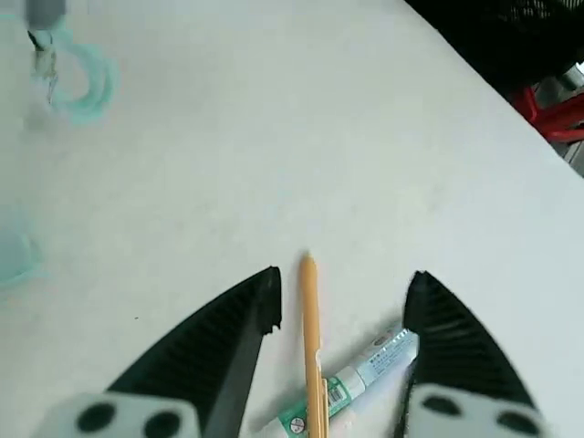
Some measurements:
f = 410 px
| the yellow pencil at [311, 338] camera range | 28.5 centimeters |
| far object pixel [14, 150] vs the white-and-green tube at [366, 375] | the white-and-green tube at [366, 375] |
| distance from camera to pixel [310, 182] | 31.0 centimeters |
| pixel [213, 73] depth (from camera) | 29.5 centimeters |
| distance from the white-and-green tube at [366, 375] to pixel [310, 182] | 14.5 centimeters |
| Distance (the yellow pencil at [311, 338], pixel [14, 150]) | 22.4 centimeters |
